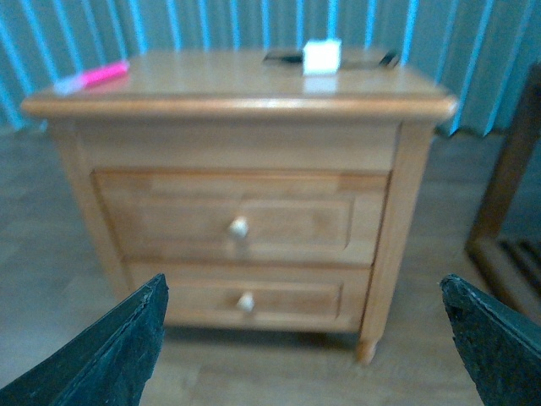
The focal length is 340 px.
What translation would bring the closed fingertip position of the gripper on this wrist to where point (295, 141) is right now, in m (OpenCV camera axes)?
(0.019, -0.097, 0.282)

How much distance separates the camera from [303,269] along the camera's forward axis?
49.1cm

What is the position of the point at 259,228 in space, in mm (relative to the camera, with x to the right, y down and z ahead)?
(-15, 29, 456)

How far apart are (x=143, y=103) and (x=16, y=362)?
0.616 meters

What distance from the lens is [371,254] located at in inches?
18.38

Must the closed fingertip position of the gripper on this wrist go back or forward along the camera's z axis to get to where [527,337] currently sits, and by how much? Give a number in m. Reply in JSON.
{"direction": "back", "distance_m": 0.029}

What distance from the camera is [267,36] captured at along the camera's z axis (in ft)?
4.706

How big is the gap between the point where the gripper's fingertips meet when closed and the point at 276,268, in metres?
0.399

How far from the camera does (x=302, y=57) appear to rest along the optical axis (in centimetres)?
49.1

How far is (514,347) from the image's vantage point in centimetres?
7.4

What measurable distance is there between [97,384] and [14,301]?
928mm

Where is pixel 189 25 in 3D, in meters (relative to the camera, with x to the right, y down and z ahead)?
(-0.340, -0.756, 1.392)

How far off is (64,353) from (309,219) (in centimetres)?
38.7

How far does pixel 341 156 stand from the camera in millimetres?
389

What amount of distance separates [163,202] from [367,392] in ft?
1.548

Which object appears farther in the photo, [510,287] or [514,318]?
[510,287]

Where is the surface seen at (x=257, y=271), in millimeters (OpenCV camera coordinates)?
(-21, 96, 501)

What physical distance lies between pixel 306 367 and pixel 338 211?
13.80 inches

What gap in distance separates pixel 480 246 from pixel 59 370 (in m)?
0.991

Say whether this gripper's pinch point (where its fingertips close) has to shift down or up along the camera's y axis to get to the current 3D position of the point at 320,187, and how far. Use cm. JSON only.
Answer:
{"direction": "up", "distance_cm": 4.7}

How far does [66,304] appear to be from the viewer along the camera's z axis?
2.514 ft

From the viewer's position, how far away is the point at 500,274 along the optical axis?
770 millimetres

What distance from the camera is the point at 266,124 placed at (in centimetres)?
37.2

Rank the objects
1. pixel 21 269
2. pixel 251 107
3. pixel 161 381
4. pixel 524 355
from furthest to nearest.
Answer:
pixel 21 269, pixel 161 381, pixel 251 107, pixel 524 355

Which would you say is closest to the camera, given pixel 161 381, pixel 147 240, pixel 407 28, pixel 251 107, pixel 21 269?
pixel 251 107

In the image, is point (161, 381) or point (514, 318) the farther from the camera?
point (161, 381)

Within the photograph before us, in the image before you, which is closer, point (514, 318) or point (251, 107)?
point (514, 318)
